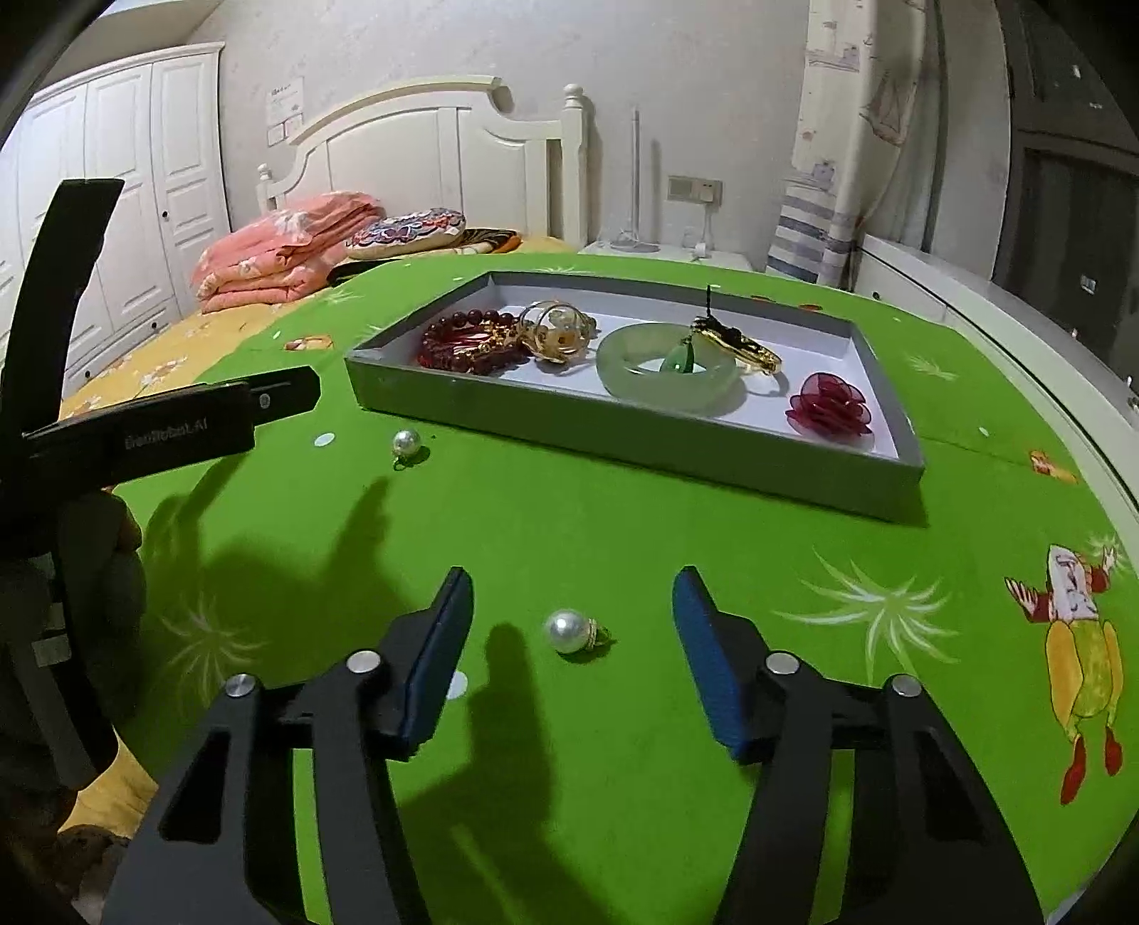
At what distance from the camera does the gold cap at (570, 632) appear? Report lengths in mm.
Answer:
I'd say 120 mm.
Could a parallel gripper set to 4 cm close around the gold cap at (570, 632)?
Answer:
Yes
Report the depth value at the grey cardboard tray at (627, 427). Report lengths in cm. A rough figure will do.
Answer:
Maybe 18 cm.
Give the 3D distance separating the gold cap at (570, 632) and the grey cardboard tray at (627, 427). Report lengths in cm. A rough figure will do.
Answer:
Estimated: 9 cm.
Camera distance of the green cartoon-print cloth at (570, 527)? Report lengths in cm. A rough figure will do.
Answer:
About 17 cm.
